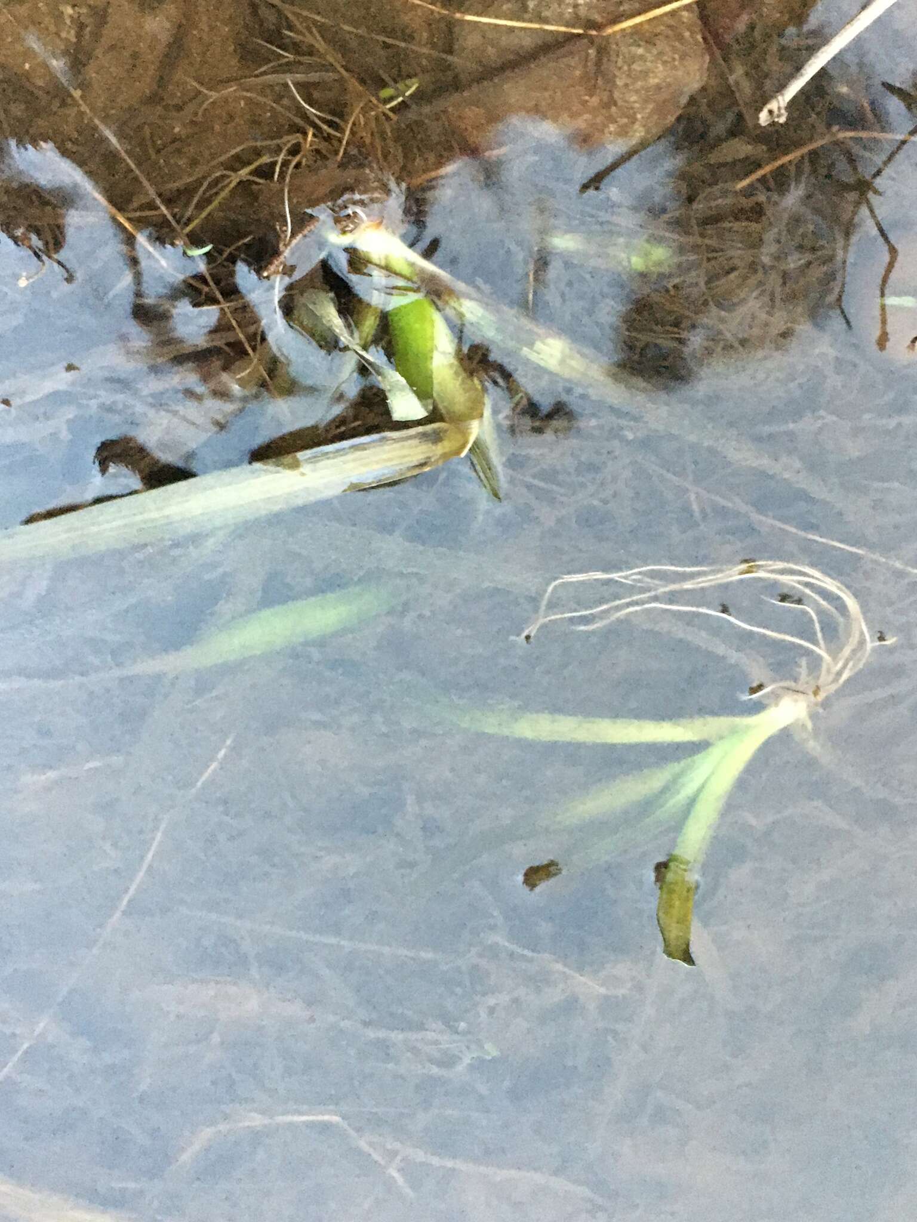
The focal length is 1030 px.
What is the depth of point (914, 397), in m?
0.27
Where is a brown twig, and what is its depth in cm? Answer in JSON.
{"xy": [143, 185], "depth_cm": 27.0}
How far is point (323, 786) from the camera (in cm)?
27.8
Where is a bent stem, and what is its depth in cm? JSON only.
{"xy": [708, 821], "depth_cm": 27.7}
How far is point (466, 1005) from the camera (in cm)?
27.8
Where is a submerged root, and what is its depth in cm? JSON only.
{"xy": [795, 593], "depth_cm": 27.4}
